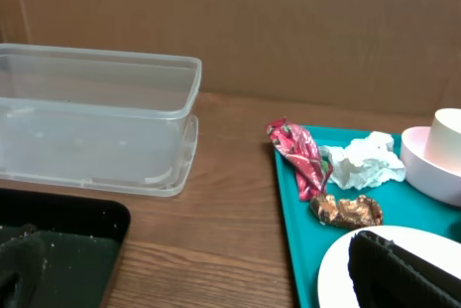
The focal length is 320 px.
Relative to the gripper's current aim, how far over and up or down is the plate at 440,251, in cm? Digits only. Use signs: + is right and up. (21.4, -14.8)
How far forward until the jaws are level with the red wrapper at 290,137, in cm? Digits only. 31.4
Compared with the jaws, is the red wrapper at 290,137 on the left or the right? right
How far sideways must you move the gripper to be aligned with the teal tray at 411,210, in cm? Digits only. Positive means right. 23.8
Give the horizontal offset in the image from the fingertips to the white napkin at 366,162. I need it in cm. Digits only. Count right as positive. 19.1
